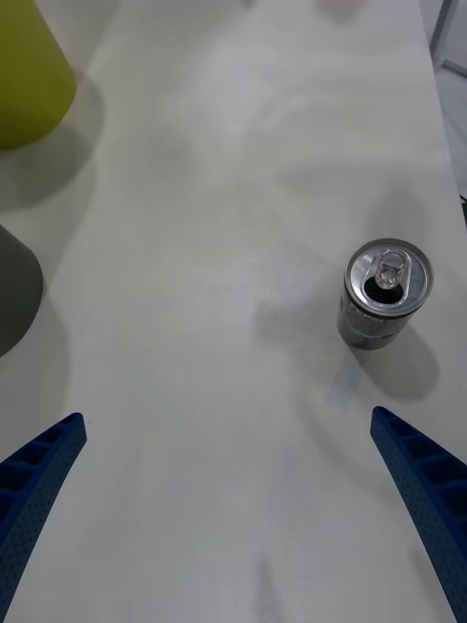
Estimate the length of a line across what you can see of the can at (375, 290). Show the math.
Actual span ≈ 5.0 cm
Edges: (347, 267), (409, 318)
Span in the image = √((409 - 347)² + (318 - 267)²) = 80 px
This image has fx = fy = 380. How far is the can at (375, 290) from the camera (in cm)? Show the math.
Depth = focal length · actual span / span in the image = 380 · 5.0 / 80 = 23.8 cm
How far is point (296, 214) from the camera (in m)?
0.379
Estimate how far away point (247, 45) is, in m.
0.460
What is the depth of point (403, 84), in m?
0.397
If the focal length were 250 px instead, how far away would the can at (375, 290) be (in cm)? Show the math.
Depth = focal length · actual span / span in the image = 250 · 5.0 / 80 = 15.6 cm
